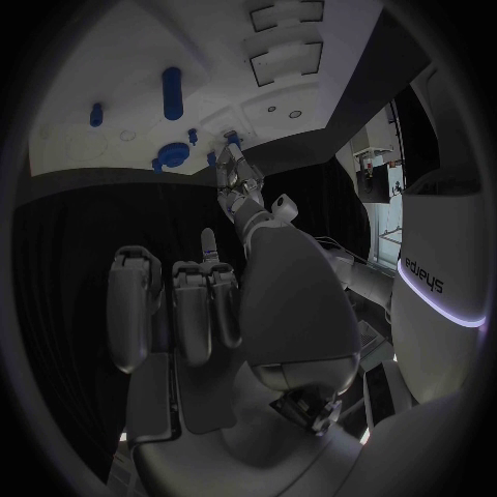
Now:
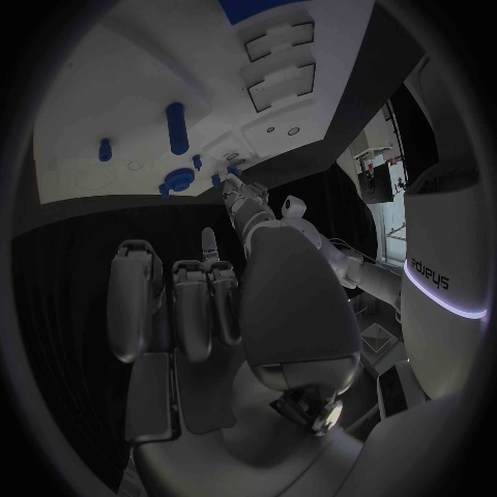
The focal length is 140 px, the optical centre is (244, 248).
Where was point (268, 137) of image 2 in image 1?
[269, 117]
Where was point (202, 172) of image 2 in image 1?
[197, 148]
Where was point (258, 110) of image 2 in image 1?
[260, 84]
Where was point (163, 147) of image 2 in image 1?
[157, 117]
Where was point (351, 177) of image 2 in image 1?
[349, 174]
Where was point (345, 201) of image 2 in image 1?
[341, 196]
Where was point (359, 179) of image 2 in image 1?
[357, 177]
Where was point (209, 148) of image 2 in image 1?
[206, 122]
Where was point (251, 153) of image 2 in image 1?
[249, 133]
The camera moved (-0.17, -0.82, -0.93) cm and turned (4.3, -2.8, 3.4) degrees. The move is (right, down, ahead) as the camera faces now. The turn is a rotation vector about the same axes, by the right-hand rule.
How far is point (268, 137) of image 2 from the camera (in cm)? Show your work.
Same point in image 1: (269, 117)
Lens distortion: too large to triangulate
Estimated depth: about 22.8 cm
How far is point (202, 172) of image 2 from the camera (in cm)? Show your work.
Same point in image 1: (197, 148)
Lens distortion: too large to triangulate
Estimated depth: about 29.0 cm
